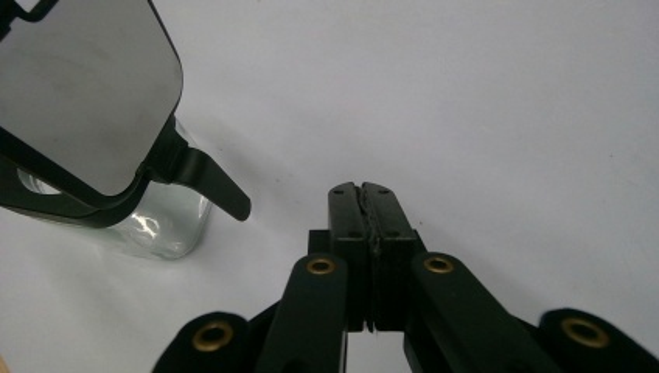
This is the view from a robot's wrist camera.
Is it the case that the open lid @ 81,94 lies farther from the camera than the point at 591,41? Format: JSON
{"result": false}

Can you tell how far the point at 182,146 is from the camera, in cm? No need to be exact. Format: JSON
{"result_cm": 15}

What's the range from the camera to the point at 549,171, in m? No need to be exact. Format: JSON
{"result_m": 0.22}

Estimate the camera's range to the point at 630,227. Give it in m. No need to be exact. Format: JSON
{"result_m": 0.20}

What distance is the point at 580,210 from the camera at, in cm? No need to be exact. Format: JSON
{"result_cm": 21}

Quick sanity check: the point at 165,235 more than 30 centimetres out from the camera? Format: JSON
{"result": false}

